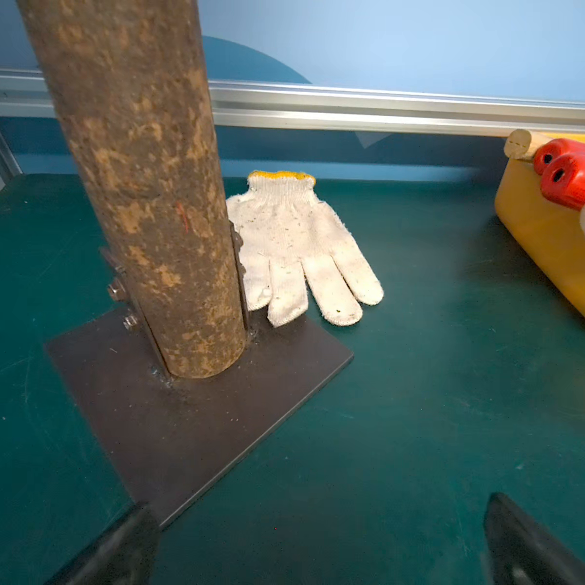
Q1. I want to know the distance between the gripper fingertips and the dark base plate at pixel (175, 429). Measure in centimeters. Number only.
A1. 10.8

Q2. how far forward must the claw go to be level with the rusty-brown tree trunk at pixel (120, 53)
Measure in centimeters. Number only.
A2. 4.9

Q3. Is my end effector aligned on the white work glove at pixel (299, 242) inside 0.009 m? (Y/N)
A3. N

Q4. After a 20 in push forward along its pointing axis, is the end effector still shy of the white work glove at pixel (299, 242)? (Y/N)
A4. N

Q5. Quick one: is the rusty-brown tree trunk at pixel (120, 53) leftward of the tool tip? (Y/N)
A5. Y

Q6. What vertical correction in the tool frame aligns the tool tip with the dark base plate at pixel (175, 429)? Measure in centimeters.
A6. down 3.9

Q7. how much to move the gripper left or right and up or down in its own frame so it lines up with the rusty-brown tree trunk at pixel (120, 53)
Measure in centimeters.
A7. left 5.4, up 10.8

